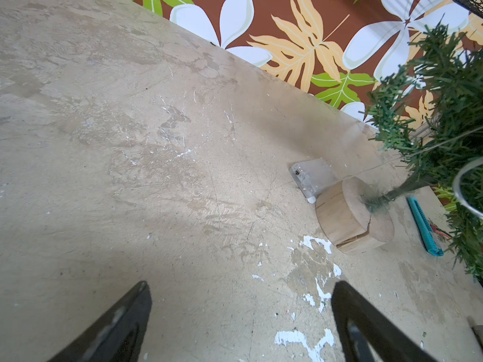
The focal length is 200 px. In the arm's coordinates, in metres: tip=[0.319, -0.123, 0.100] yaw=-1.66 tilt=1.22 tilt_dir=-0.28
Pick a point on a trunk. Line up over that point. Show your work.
Trunk: at (416, 181)
Going straight down, the gripper lands at: (188, 320)
Offset right in the picture ≈ 0.201 m
Offset up in the picture ≈ 0.118 m
Picture right, in the arm's axes = (cos(yaw), sin(yaw)) = (cos(-1.66), sin(-1.66)) = (-0.089, -0.996)
Picture up, in the arm's axes = (-sin(yaw), cos(yaw)) = (0.996, -0.089)
Move = offset right × picture right + offset up × picture up = 0.201 × (-0.089, -0.996) + 0.118 × (0.996, -0.089) = (0.100, -0.211) m
New position = tip + move = (0.319, -0.123) + (0.100, -0.211) = (0.419, -0.334) m
Distance to move = √(0.100² + (-0.211)²) = 0.233 m
Already lined up (within 0.02 m)? 0.233 ≥ 0.02, so no
